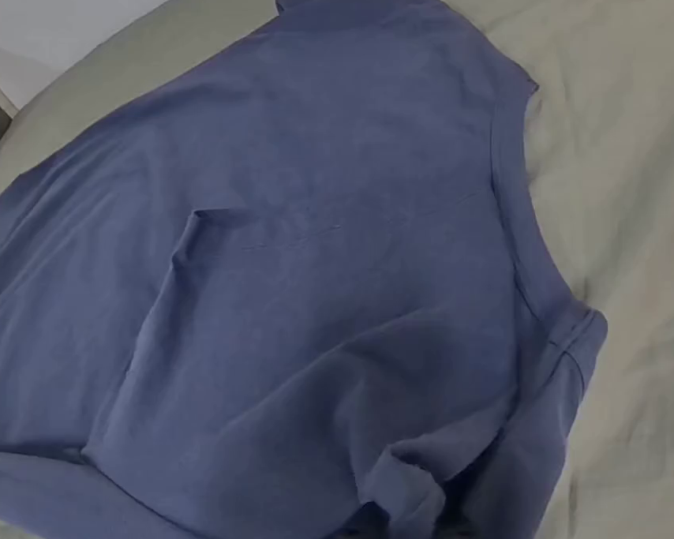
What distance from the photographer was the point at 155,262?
11.09 inches

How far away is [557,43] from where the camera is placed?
0.262m

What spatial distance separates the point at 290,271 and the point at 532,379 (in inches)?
5.12

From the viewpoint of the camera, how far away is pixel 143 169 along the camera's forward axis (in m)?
0.346

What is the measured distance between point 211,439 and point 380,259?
0.116 m

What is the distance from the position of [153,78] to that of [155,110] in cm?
18.0

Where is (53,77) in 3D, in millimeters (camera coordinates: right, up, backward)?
(-839, 570, -1092)

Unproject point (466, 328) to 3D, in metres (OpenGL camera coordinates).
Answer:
(0.051, -0.023, -0.171)

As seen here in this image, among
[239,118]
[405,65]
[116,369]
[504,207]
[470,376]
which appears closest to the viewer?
[470,376]

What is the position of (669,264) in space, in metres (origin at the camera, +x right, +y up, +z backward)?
(0.135, 0.005, -0.150)

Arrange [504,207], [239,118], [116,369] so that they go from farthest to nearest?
[239,118] > [116,369] > [504,207]

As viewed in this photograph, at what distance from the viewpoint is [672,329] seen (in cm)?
13.6

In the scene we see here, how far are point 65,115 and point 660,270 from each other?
832mm

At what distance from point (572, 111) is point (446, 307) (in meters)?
0.141

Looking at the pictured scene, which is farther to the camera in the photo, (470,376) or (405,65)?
(405,65)

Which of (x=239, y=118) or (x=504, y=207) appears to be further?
(x=239, y=118)

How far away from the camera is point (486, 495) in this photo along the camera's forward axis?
0.126m

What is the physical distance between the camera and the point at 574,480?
0.123 m

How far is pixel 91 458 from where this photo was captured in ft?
0.720

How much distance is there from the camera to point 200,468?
0.187 m

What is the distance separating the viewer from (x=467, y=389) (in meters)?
0.156

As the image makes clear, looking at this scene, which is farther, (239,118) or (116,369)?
(239,118)

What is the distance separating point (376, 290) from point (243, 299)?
0.241 feet
